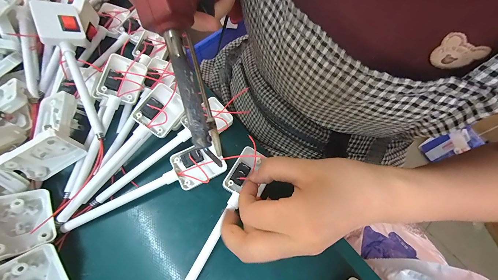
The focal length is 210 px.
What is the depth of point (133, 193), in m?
0.190
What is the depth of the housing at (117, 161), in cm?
19.8
